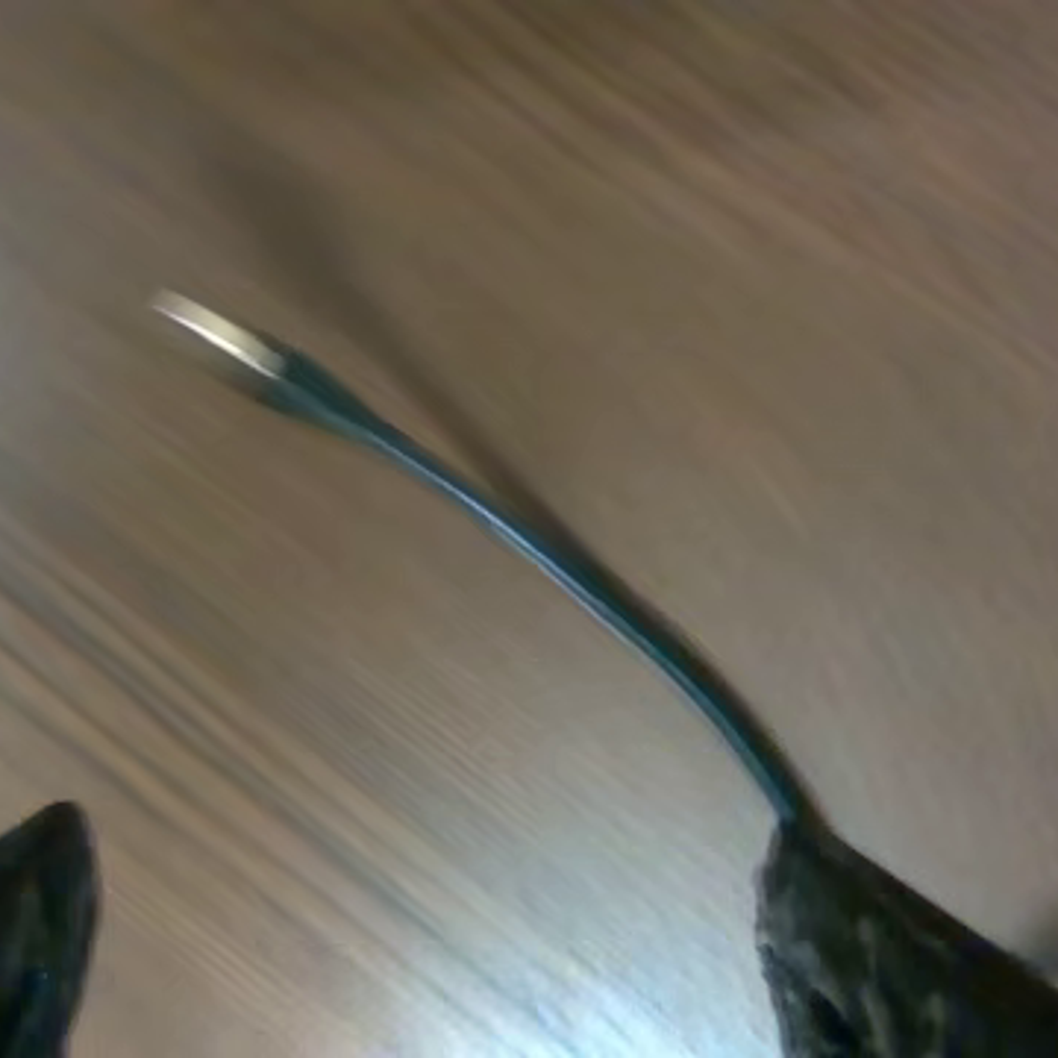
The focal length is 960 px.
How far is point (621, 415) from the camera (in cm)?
19.1
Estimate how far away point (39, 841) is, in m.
0.08
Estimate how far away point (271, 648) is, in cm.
20.9
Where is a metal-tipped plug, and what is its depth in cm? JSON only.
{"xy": [251, 351], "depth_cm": 20.1}
